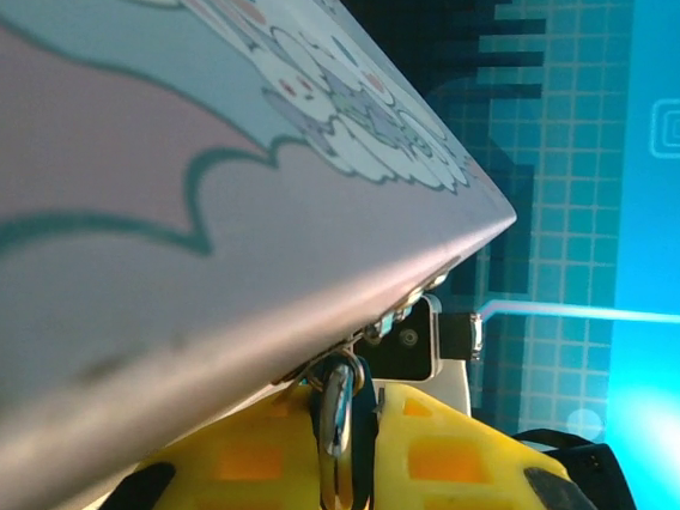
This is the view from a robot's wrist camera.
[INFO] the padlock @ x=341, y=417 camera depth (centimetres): 7.1
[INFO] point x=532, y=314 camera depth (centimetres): 63.1
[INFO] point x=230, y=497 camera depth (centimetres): 5.8
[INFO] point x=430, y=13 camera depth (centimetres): 63.7
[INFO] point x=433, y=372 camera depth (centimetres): 22.6
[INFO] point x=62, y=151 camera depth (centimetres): 4.3
